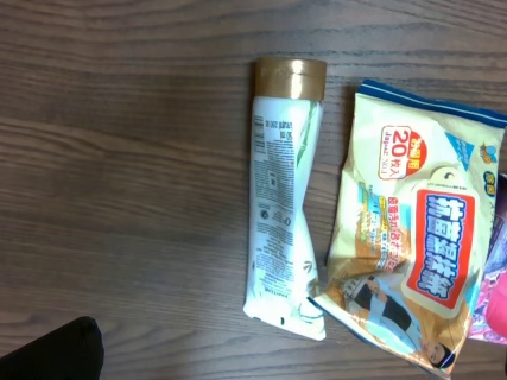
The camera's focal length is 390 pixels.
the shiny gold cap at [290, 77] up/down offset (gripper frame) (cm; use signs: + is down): -3.7
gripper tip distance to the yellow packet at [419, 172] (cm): 20.8
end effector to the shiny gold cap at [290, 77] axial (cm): 18.4
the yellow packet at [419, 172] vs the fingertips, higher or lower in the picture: higher
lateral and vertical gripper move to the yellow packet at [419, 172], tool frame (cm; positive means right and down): 8.7, 2.9
